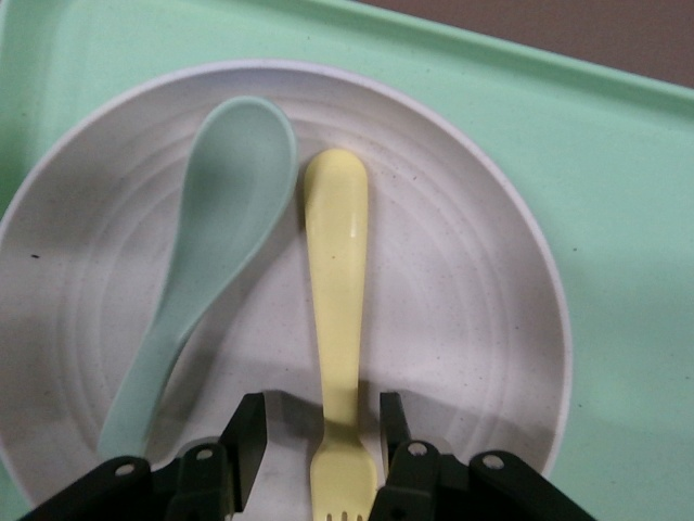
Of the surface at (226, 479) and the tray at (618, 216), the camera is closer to the surface at (226, 479).
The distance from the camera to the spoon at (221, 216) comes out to fourteen centimetres.
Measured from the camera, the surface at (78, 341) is sixteen centimetres away.
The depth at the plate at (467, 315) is sixteen centimetres.
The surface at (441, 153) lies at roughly fourteen centimetres from the camera.
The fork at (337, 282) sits fifteen centimetres from the camera.
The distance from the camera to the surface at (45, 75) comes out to sixteen centimetres.
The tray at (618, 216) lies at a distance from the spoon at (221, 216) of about fourteen centimetres.
